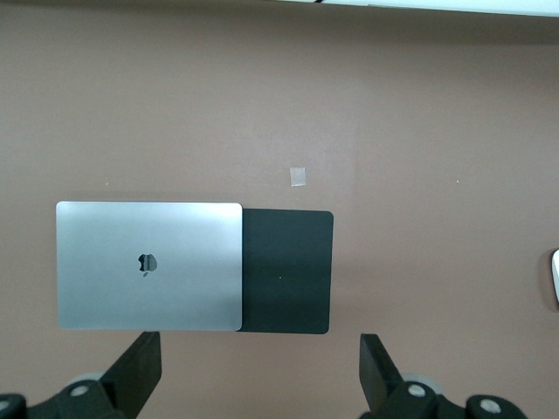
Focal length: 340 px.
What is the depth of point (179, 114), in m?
0.55
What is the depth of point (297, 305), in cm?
56.4
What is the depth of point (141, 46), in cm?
54.5
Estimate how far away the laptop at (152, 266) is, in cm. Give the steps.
Actual span ≈ 29.9 cm
Opposite edges: (57, 266), (241, 266)
Span in the image = 241 - 57 = 184 px
Distance from the camera = focal length · actual span / span in the image = 340 · 29.9 / 184 = 55.2 cm
